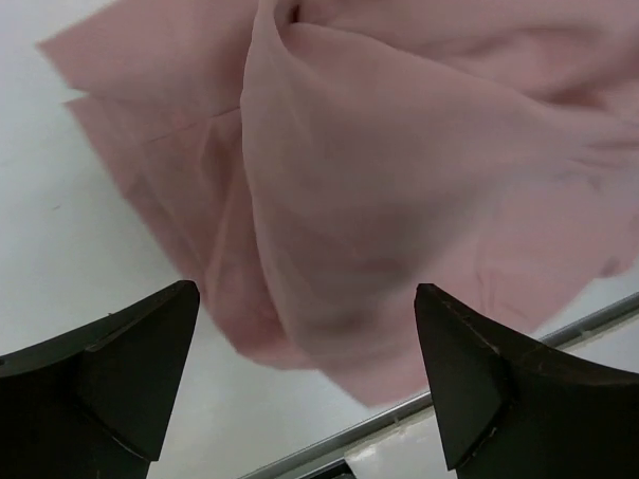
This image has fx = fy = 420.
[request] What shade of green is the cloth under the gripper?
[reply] It's not green, it's pink
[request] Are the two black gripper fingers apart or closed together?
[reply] Apart
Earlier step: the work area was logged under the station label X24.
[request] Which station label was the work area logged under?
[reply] X24
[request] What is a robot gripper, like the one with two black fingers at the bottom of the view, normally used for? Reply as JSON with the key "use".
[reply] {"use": "grasping and moving objects"}
[request] Depth of point 119,435 from the viewer? I need it in millimeters. Reply in plain English.
[reply] The camera is 94 millimetres from point 119,435.
[request] The pink fabric at pixel 413,167 is it farther from camera than point 92,255?
[reply] Nope
